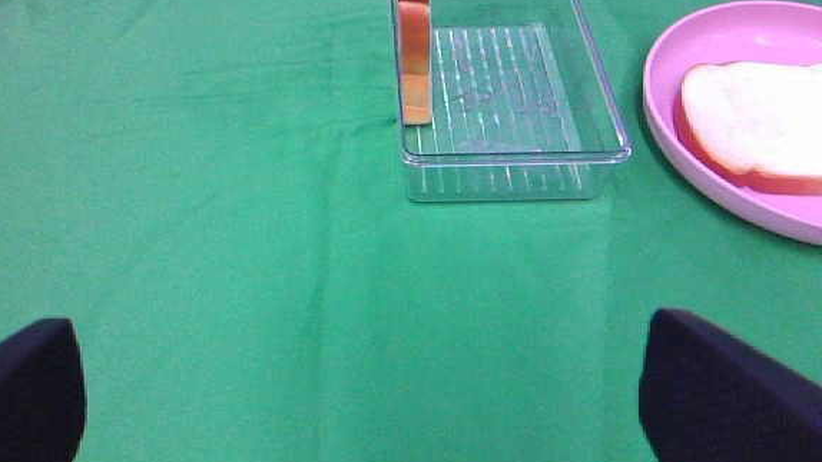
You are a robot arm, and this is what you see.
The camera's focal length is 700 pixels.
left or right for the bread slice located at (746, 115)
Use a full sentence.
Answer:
In this image, the bread slice located at (746, 115) sits on the gripper's right.
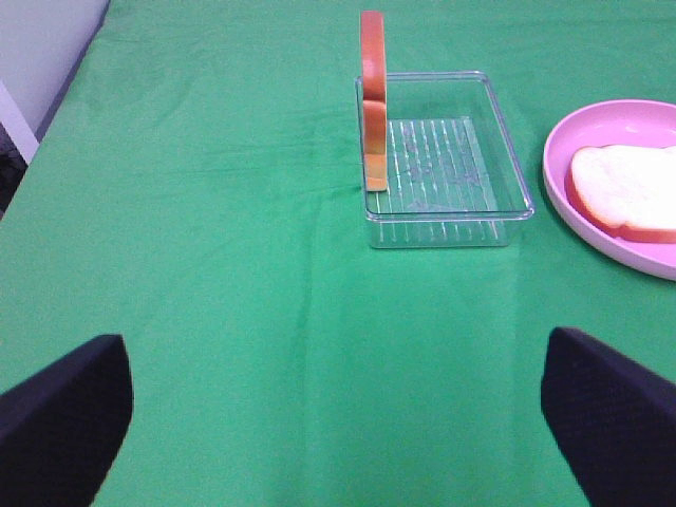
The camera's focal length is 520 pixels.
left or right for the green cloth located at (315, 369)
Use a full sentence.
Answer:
In this image, the green cloth located at (315, 369) sits on the gripper's left.
